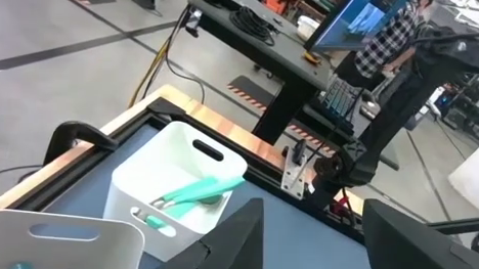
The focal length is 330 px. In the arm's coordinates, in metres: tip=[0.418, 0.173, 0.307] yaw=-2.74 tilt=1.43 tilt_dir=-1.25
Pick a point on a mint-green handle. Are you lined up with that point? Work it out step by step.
Mint-green handle: pixel (211, 191)
Where the gripper would land, going straight down: below the picture
Offset right in the picture ≈ 0.002 m
Offset up in the picture ≈ 0.319 m
Picture right, in the arm's axes = (cos(yaw), sin(yaw)) = (cos(-2.74), sin(-2.74)) = (-0.920, -0.391)
Picture up, in the arm's axes = (-sin(yaw), cos(yaw)) = (0.391, -0.920)
Move = offset right × picture right + offset up × picture up = 0.002 × (-0.920, -0.391) + 0.319 × (0.391, -0.920) = (0.123, -0.294) m
Goal = tip + move = (0.418, 0.173) + (0.123, -0.294) = (0.541, -0.121) m
Length of the move = √(0.123² + (-0.294)²) = 0.319 m
Lined up (within 0.02 m)? 0.319 ≥ 0.02, so no
